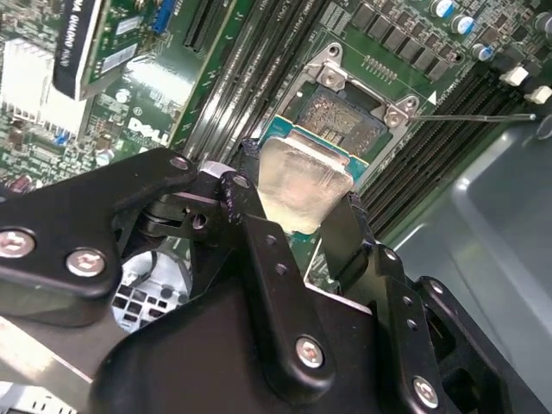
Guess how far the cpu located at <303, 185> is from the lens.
Approximately 14.7 centimetres.
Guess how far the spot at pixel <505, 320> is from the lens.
Approximately 16.4 centimetres.
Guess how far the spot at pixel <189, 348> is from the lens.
Approximately 5.9 centimetres.
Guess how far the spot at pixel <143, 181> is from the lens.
Approximately 8.8 centimetres.
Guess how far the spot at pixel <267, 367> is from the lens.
Approximately 6.1 centimetres.
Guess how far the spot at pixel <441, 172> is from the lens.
Approximately 22.3 centimetres.
